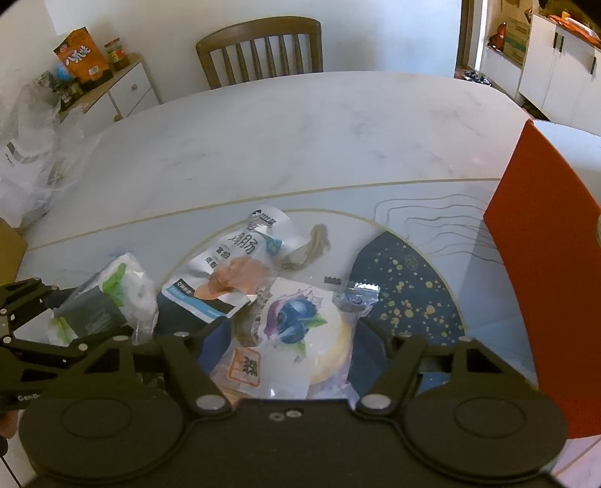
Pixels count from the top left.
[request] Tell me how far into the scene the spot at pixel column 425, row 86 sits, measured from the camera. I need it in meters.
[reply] Estimated at 0.363 m.
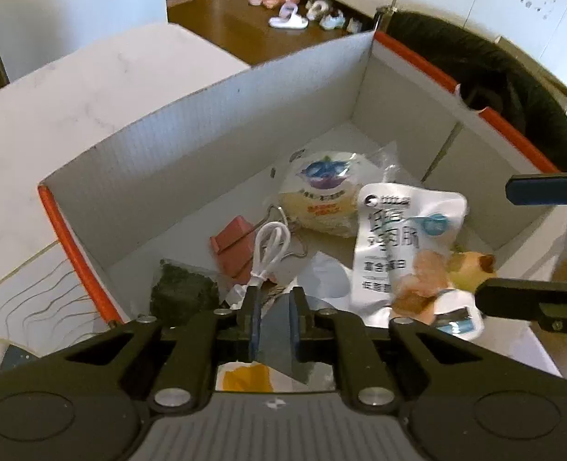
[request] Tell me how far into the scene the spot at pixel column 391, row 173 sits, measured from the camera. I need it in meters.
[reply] Estimated at 0.243 m.
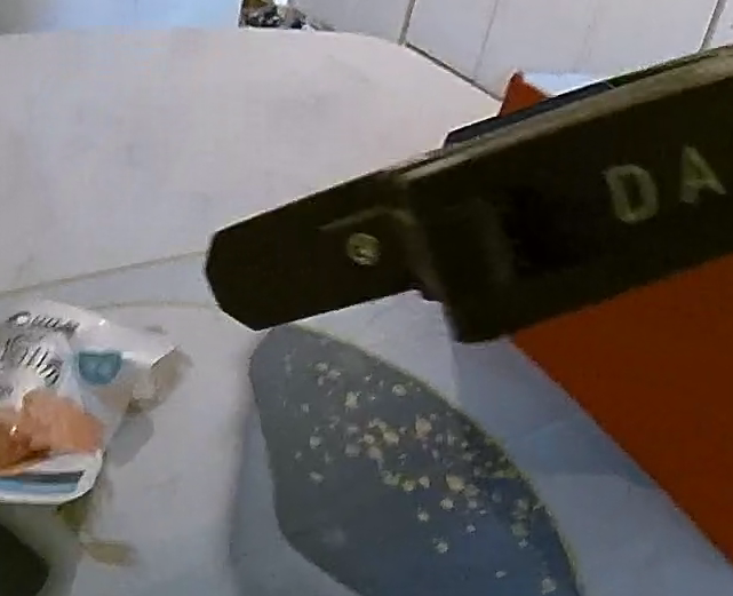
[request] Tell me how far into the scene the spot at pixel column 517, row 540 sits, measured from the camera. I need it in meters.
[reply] Estimated at 0.288 m.
